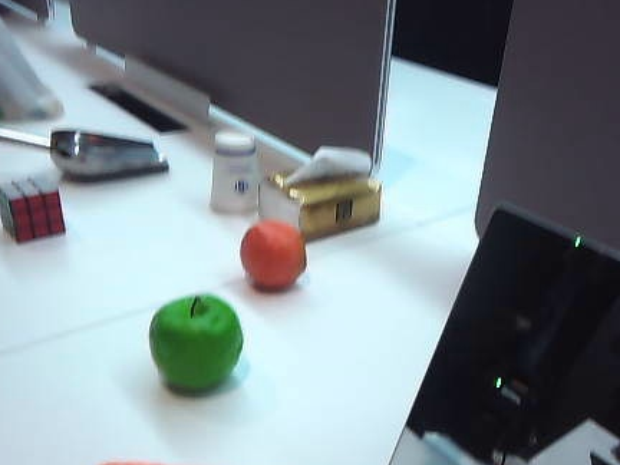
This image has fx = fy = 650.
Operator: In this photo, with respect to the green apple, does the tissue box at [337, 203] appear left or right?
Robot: Right
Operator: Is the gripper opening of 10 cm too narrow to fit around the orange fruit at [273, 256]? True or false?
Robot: False
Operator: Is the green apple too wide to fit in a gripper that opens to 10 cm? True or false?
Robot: False
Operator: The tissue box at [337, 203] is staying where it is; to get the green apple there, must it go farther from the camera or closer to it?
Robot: Farther
